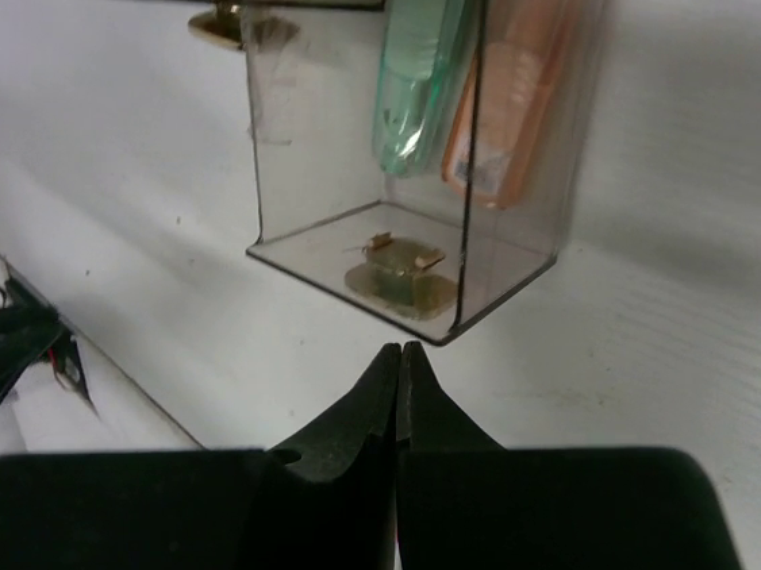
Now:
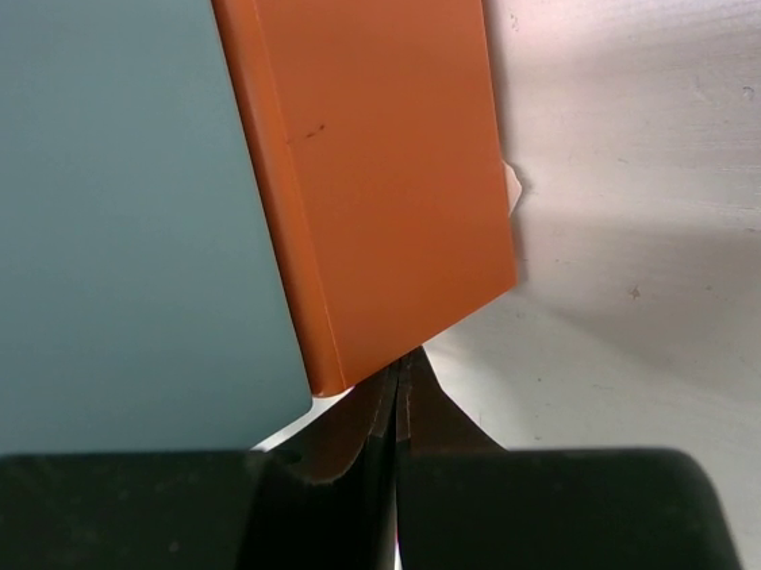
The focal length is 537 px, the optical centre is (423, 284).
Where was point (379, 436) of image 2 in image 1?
on the gripper
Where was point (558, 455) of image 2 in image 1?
on the gripper
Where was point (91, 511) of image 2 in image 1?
on the gripper
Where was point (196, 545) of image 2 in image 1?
on the gripper
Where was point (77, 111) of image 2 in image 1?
out of view
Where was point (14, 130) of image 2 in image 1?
out of view
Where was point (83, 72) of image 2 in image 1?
out of view
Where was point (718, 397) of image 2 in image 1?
out of view
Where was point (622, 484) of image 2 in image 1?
on the gripper
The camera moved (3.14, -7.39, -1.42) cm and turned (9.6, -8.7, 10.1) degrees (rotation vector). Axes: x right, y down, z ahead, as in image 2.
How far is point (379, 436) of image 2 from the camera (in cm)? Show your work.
Match in image 1: it moves with the camera, so can't triangulate
Depth by eye: about 8.3 cm
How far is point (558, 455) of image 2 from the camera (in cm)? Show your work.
Match in image 1: it moves with the camera, so can't triangulate
Depth by eye: about 3.4 cm
